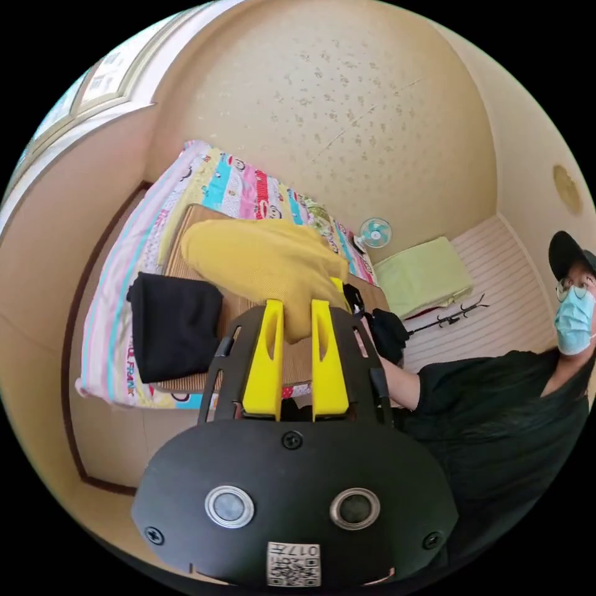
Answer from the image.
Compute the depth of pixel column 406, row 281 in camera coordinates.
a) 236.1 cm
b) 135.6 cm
a)

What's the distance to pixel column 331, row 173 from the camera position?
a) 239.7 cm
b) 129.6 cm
b)

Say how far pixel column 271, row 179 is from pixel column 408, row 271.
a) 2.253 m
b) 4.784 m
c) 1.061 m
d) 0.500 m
a)

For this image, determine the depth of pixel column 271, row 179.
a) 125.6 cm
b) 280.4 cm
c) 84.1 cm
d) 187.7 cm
a)

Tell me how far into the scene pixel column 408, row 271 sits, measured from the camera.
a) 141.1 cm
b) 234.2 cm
b)

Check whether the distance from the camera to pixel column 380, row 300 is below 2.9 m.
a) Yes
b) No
a)

